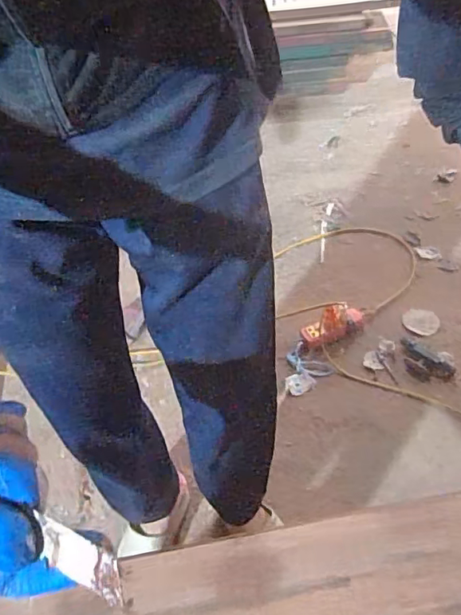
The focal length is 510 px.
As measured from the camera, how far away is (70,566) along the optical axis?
22.3 cm

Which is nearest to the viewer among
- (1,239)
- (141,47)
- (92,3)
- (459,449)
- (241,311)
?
(92,3)

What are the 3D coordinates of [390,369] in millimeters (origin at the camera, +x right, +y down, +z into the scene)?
(377, 140, 1194)

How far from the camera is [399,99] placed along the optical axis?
197.3cm

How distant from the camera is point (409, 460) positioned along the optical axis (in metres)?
1.071

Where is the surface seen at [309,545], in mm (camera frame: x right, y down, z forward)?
(40, 117, 260)

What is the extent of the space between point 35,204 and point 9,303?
4.68 inches

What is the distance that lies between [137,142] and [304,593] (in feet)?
1.112

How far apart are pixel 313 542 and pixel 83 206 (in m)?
0.340

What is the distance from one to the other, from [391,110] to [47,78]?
190.9 centimetres

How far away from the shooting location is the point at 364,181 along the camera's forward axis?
1.814 m

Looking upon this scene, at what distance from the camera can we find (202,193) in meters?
0.468

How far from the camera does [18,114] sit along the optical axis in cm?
36.6

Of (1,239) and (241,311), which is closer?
(1,239)

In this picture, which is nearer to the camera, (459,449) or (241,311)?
(241,311)

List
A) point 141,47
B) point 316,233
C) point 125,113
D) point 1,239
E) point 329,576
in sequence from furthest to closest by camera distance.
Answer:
point 316,233 > point 1,239 > point 125,113 > point 141,47 > point 329,576

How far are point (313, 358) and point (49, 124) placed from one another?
3.100 ft

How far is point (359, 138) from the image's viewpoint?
194.3cm

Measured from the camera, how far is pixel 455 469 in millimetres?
1036

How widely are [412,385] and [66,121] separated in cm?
100.9

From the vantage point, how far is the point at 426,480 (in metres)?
1.041

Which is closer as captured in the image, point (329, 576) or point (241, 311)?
point (329, 576)

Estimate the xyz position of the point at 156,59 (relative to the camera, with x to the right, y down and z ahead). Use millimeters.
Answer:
(-55, -188, 371)
